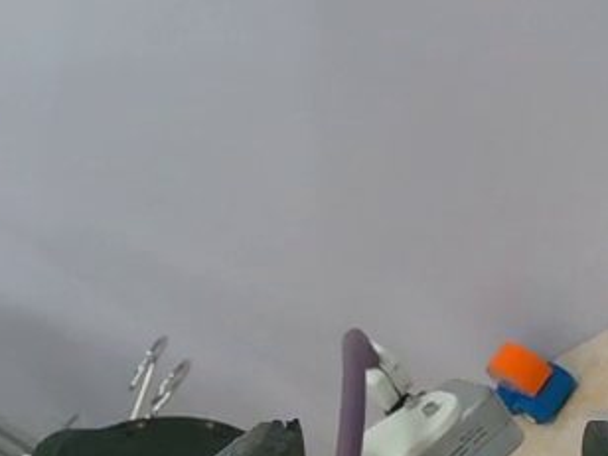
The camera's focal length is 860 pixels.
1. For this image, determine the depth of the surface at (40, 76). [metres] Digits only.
0.824
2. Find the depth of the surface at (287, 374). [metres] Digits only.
0.954
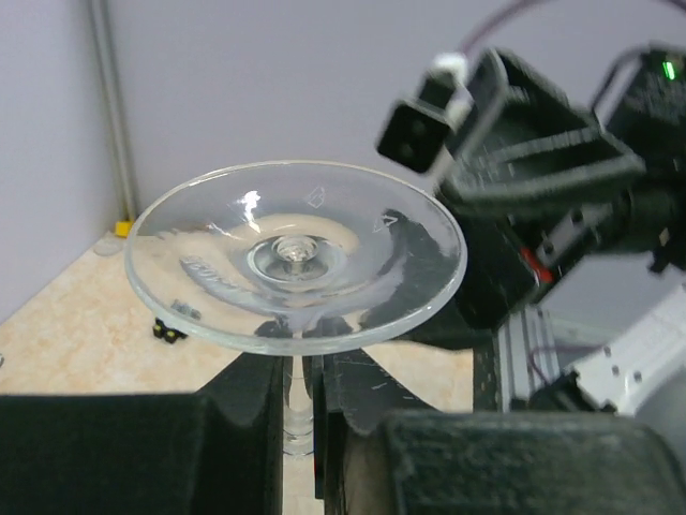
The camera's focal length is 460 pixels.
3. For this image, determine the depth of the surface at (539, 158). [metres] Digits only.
0.191
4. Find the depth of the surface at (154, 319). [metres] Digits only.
0.712
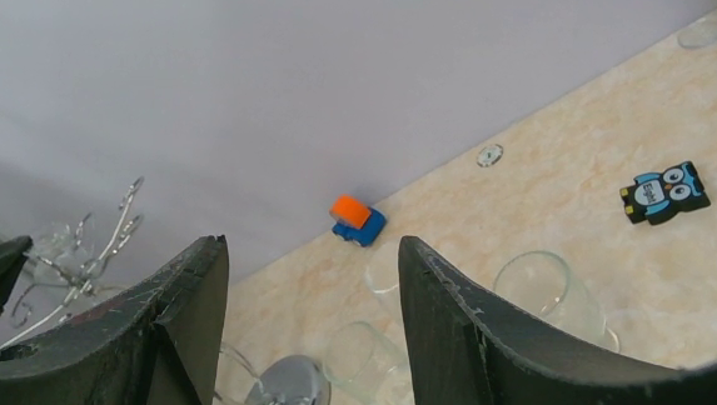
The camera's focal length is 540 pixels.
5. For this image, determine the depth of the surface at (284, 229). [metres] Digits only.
0.942
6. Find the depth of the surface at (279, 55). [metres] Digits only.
0.733
